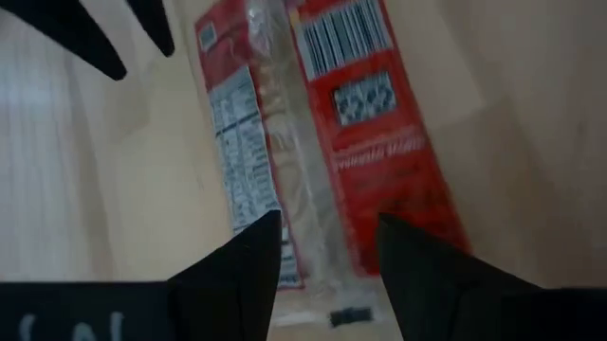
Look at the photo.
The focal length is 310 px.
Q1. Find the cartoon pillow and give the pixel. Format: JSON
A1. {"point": null}

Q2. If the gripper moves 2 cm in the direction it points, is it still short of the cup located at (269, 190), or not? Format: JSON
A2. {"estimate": null}

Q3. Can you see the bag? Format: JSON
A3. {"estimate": true}

